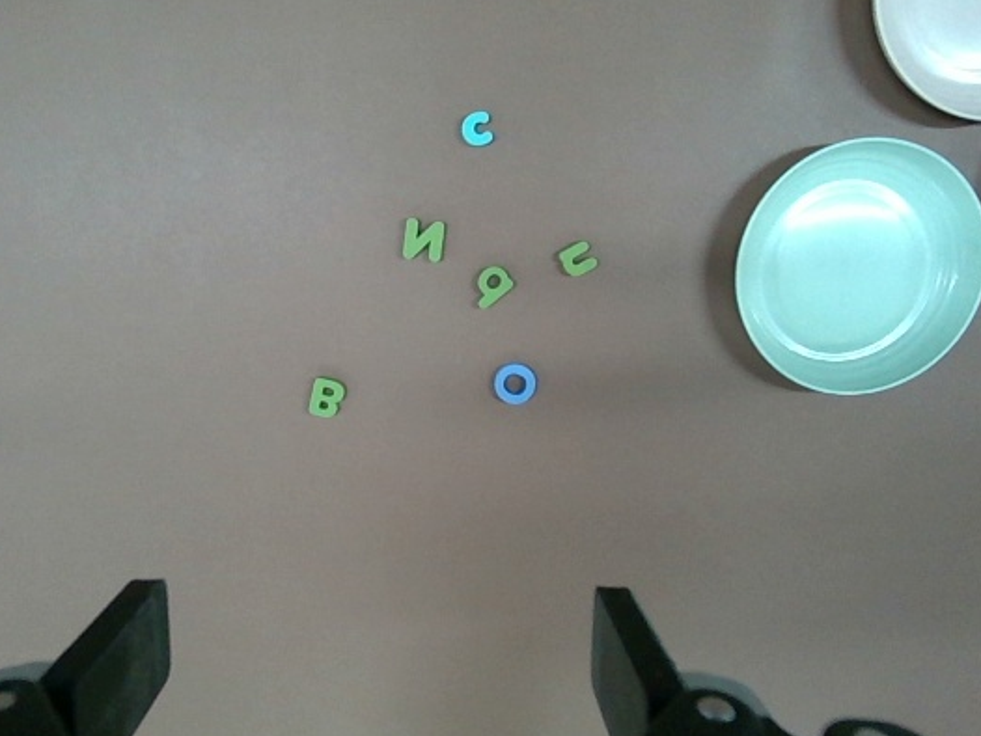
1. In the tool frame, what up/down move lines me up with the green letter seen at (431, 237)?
114 mm up.
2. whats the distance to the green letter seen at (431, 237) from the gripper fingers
429 mm.
